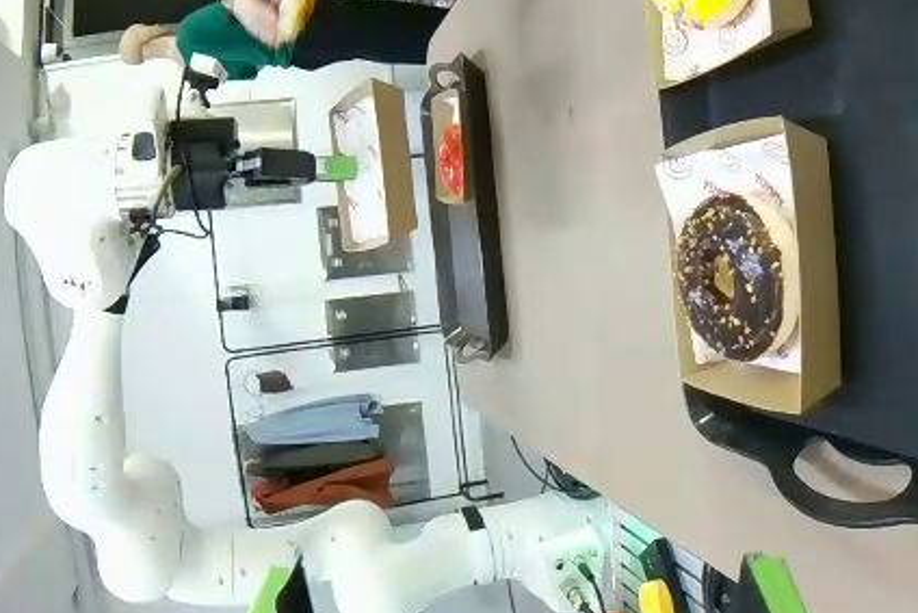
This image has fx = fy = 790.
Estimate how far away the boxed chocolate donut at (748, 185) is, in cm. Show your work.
Physical size ≈ 14.7 cm
Edge pixels: (739, 124), (760, 407)
Size in pixels = √((760 − 739)² + (407 − 124)²) = 284 px
Distance from the camera = focal length × physical size / size in pixels = 790 × 14.7 / 284 = 40.9 cm
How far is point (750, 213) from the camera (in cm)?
37.9
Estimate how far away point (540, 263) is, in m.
0.803
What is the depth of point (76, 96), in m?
3.952
